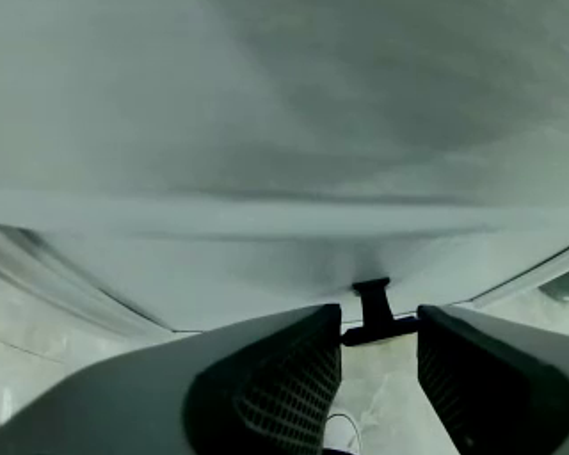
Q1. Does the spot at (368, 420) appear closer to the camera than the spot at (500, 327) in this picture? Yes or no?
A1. No

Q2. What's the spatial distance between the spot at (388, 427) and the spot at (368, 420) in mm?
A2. Best guess: 51 mm.

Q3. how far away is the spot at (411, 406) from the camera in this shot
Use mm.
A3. Close to 555 mm.

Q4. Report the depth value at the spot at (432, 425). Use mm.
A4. Its depth is about 526 mm.

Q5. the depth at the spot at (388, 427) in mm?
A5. Somewhere near 541 mm.

